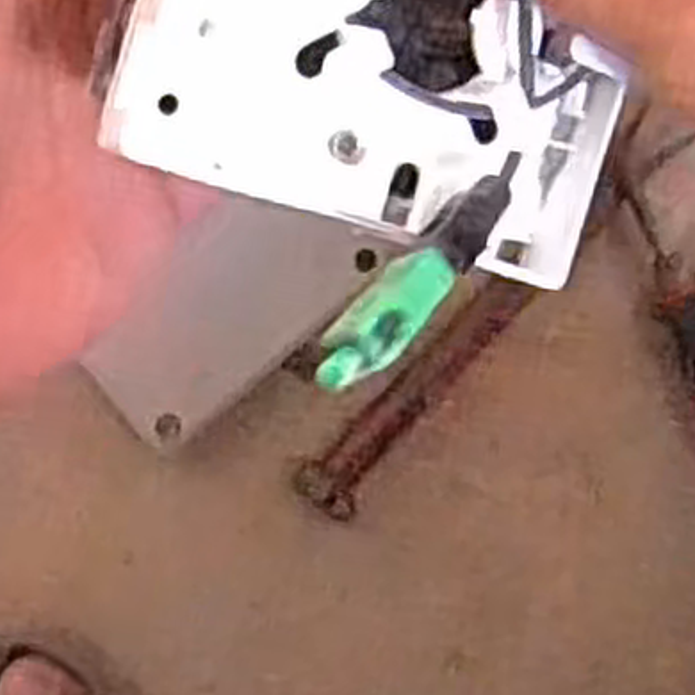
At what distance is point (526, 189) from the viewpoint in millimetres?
254

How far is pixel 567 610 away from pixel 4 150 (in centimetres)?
32.8

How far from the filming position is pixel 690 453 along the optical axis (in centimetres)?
49.0

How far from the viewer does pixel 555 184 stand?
0.252 m

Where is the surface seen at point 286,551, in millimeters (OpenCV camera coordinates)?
(-22, 75, 511)

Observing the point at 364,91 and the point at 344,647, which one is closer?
the point at 364,91

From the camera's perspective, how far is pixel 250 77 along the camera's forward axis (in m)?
0.225

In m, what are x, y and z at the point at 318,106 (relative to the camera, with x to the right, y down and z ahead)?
(-0.005, -0.042, 0.234)

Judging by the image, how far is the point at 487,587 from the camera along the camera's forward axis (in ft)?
1.694

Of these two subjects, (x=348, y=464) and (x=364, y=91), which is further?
(x=348, y=464)

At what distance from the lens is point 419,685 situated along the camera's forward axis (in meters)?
0.521

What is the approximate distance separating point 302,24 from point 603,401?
0.297 m

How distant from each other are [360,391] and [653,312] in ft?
0.360

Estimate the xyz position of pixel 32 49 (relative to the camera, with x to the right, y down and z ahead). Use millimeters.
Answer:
(-58, -56, 254)

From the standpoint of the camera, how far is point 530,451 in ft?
1.662

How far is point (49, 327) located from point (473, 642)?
29.9 cm

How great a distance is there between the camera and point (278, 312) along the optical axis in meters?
0.487

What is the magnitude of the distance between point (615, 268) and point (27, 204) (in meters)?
0.275

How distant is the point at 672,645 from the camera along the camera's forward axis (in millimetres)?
504
